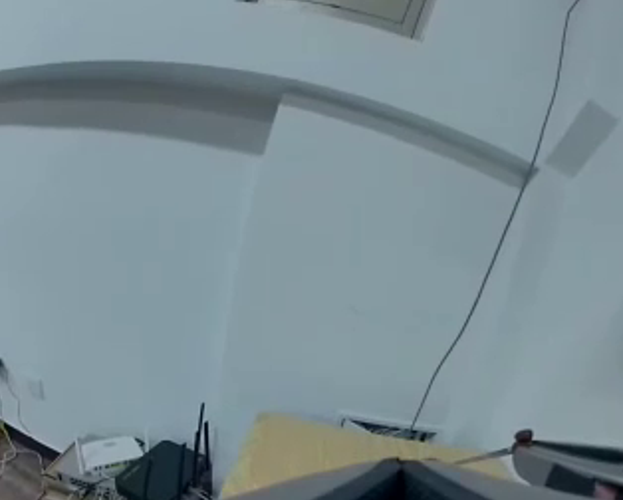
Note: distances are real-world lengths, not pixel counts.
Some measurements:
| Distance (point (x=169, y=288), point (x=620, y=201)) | 1.17 m |
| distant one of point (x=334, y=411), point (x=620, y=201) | point (x=334, y=411) |
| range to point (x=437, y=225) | 0.70 m |
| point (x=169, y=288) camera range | 0.88 m |
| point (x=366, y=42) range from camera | 0.66 m |
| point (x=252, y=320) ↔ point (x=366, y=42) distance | 0.72 m |
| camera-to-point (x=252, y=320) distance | 0.76 m |
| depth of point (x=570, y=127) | 0.54 m |
